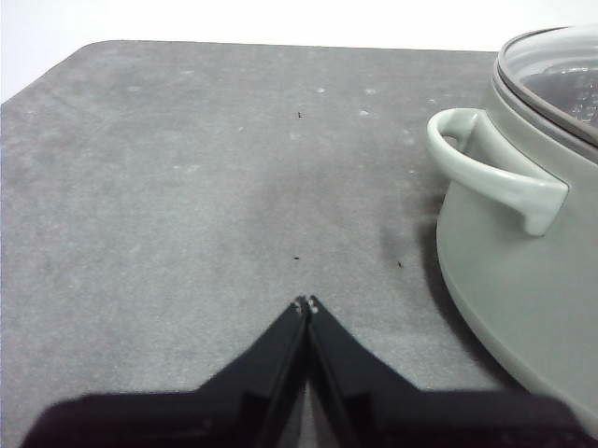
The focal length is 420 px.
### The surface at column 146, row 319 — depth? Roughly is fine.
0.26 m

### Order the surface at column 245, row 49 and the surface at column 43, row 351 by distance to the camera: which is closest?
the surface at column 43, row 351

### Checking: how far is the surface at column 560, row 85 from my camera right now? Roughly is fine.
0.27 m

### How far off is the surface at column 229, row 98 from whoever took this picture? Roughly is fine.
0.53 m

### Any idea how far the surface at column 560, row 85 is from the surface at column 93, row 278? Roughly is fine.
0.33 m

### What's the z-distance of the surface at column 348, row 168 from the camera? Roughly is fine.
0.40 m

